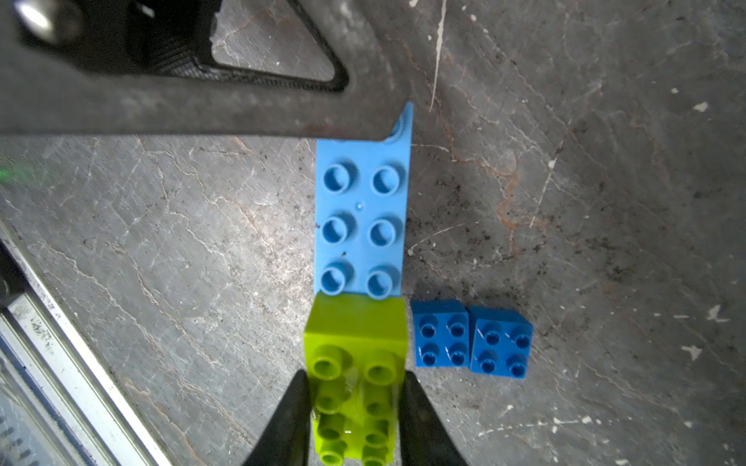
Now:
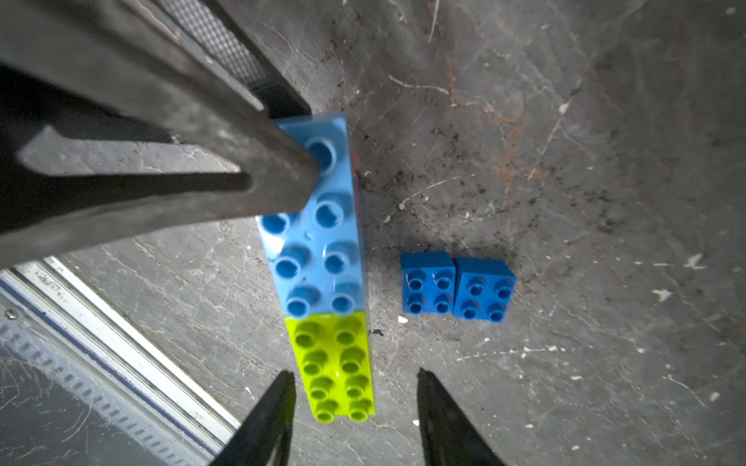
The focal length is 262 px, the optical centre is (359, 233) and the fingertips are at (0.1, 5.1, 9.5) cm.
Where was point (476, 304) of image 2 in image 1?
[494, 355]
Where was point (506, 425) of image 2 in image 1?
out of view
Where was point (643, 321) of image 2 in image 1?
[681, 385]
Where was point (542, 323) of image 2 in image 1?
[569, 386]
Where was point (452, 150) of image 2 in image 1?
[455, 199]
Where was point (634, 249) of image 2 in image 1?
[649, 299]
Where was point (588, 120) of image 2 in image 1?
[576, 174]
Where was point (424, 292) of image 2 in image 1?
[437, 341]
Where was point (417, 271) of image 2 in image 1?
[429, 316]
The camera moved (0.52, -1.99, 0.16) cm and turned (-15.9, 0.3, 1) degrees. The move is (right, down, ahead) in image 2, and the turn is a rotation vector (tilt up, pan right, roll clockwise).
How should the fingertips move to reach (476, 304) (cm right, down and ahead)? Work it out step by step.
In image 1: (494, 355)
Lens distortion: small
With the camera's turn undone = (494, 355) rotated by (15.9, -0.3, -1) degrees = (483, 273)
Parallax in y = 273 - 304 = -31 px
Pixels from centre = 273 - 233 = 40 px
Depth = (focal length * move down - pixels from centre * move ahead) / parallax = (262 * (-1.99) - 40 * 0.16) / (-31) = (-521.38 - 6.4) / (-31) = -527.78 / (-31) = 17.0 cm
Right of the camera ~ 7.6 cm
Down from the camera ~ 4.3 cm
Offset = (right, down, depth) - fingertips = (7.6, 4.3, 17.0) - (0.1, 5.1, 9.5) = (7.5, -0.8, 7.5) cm
Would the fingertips close on that exact spot? no
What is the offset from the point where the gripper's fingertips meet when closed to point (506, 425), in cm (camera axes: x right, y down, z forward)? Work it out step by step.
In image 1: out of view, so can't triangulate
Depth by eye ~ 23.2 cm
Right of the camera ~ 13.1 cm
Down from the camera ~ 15.9 cm
Offset = (right, down, depth) - fingertips = (13.1, 15.9, 23.2) - (0.1, 5.1, 9.5) = (13.0, 10.8, 13.7) cm
Would the fingertips close on that exact spot? no
